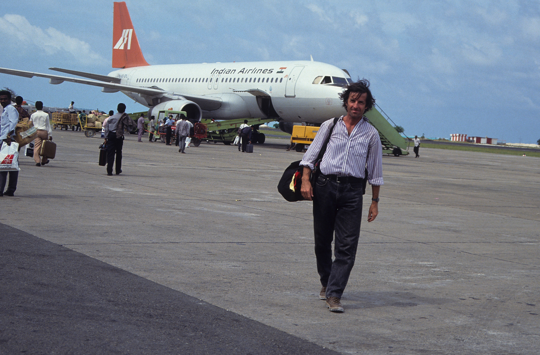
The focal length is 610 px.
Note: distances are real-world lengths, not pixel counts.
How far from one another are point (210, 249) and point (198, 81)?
30.5m

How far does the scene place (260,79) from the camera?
31.9 meters

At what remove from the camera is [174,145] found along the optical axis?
1182 inches

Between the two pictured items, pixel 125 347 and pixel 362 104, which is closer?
pixel 125 347

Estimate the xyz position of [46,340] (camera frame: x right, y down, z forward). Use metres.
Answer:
(-1.34, 0.97, 3.66)

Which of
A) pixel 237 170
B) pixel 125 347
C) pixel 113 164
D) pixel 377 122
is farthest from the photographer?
pixel 377 122

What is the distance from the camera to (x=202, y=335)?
3.93m

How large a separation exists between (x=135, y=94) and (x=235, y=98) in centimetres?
1107

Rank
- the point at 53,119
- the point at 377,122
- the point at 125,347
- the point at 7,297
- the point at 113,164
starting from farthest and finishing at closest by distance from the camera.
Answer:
1. the point at 53,119
2. the point at 377,122
3. the point at 113,164
4. the point at 7,297
5. the point at 125,347

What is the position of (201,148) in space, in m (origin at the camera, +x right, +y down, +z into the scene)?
(-3.24, -1.37, 28.84)

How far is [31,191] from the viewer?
10211mm

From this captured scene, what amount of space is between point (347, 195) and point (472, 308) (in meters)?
1.40

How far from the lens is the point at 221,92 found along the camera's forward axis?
114 ft

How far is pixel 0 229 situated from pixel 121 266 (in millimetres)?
2110

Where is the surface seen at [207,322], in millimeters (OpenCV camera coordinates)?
(-430, 996, 4207)

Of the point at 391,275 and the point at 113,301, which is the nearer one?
the point at 113,301

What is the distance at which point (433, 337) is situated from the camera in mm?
4219

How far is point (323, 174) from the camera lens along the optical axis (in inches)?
193

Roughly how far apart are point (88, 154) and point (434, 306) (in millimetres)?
16212

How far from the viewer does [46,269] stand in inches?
209

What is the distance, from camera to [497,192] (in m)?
15.8

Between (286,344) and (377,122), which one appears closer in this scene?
(286,344)

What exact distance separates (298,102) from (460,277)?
24.2 metres
